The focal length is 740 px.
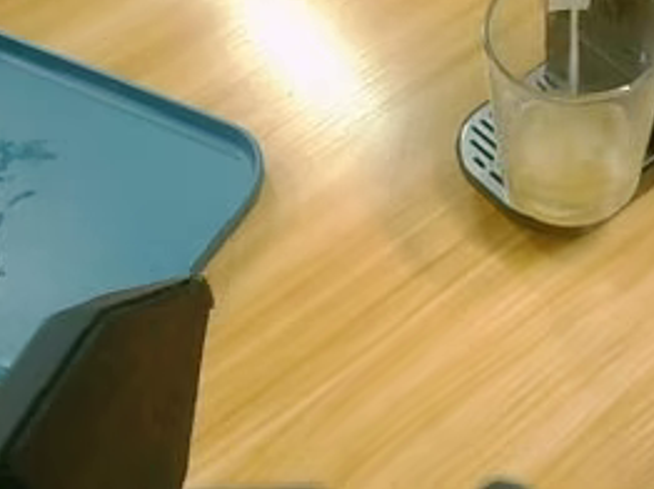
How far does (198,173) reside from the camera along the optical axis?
419 millimetres

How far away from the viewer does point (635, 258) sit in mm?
334

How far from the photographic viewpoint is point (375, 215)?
1.255ft

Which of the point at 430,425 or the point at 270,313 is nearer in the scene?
the point at 430,425

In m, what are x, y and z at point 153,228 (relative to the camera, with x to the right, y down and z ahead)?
(-0.085, -0.007, 0.405)

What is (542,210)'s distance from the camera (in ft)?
1.044

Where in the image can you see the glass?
[575,93]

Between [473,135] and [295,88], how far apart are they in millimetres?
123

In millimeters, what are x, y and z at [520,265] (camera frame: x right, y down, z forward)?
(92, 9, 347)

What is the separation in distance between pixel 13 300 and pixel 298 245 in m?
0.138

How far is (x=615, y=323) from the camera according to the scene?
0.319 m

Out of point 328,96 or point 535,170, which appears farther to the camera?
point 328,96

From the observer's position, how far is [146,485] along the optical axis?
99 mm

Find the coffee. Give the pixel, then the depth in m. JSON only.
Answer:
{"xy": [567, 173], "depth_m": 0.296}

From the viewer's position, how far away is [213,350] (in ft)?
1.184

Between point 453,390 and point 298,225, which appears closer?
point 453,390

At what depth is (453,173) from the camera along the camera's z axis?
0.386 m

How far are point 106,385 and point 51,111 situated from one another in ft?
1.319

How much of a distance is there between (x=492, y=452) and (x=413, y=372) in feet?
0.171
